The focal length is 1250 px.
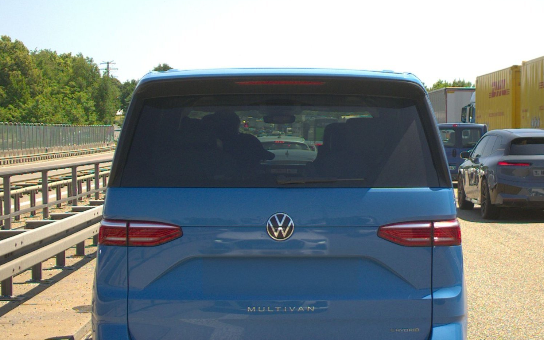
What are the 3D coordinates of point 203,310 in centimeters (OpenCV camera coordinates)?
(-32, 65, 583)

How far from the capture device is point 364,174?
609 cm

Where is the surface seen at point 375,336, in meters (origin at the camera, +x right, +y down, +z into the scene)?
(0.48, 0.77, 5.83)

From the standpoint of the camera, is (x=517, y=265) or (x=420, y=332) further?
(x=517, y=265)

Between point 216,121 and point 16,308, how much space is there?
5.31 m

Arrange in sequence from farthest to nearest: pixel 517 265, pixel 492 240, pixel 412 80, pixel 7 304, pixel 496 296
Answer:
pixel 492 240, pixel 517 265, pixel 496 296, pixel 7 304, pixel 412 80

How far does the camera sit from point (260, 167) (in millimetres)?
5928

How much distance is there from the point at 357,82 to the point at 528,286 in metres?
7.78

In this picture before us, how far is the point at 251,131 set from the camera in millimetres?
5916

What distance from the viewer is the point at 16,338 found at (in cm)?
906

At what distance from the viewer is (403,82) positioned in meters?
5.77

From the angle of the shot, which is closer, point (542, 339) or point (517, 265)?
point (542, 339)

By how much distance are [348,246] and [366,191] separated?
27cm

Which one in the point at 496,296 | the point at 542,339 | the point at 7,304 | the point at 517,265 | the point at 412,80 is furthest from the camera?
the point at 517,265

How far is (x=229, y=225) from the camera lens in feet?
18.7

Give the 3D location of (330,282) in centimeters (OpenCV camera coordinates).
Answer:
(27, 52, 583)

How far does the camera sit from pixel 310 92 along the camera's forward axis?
5910 mm

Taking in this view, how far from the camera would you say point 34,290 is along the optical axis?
11.8 metres

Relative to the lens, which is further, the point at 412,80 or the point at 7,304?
the point at 7,304

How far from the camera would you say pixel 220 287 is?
5863 mm

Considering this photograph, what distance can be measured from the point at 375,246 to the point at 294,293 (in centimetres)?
44

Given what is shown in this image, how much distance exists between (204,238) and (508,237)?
1390cm

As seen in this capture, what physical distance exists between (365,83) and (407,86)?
0.66 feet
